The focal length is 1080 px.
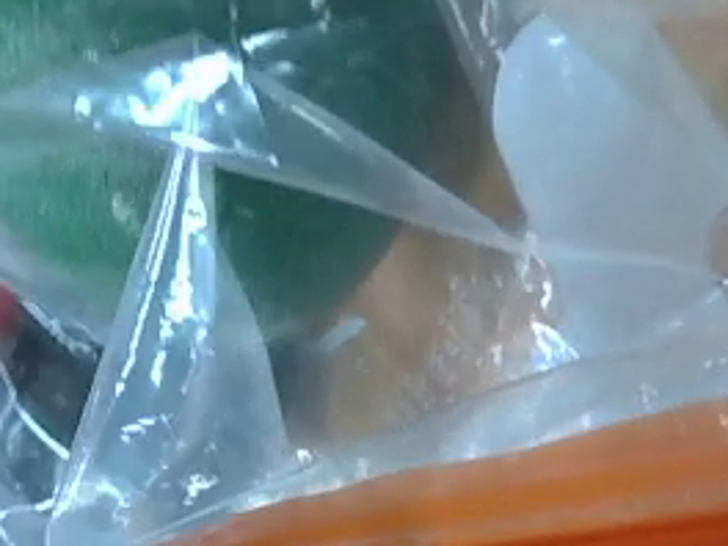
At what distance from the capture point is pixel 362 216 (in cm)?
15.8

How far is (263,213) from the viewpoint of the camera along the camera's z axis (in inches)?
6.22

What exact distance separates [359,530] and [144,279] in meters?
0.082

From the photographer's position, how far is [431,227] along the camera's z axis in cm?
15.7

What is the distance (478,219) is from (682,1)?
4.1 centimetres

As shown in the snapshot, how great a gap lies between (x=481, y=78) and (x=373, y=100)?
15 millimetres

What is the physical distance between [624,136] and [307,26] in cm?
4.5

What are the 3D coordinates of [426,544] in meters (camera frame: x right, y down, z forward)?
(0.005, 0.023, 0.089)

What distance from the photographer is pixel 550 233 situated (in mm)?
132

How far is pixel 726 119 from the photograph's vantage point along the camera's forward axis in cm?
12.0

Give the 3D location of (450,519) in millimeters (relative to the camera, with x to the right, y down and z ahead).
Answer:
(7, 21, 89)

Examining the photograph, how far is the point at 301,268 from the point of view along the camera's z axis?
0.166 metres

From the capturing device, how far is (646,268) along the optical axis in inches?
4.98

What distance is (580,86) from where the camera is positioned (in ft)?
0.402

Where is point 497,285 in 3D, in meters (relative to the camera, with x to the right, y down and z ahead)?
(0.020, 0.002, 0.159)

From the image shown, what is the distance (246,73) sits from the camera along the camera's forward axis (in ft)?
0.475
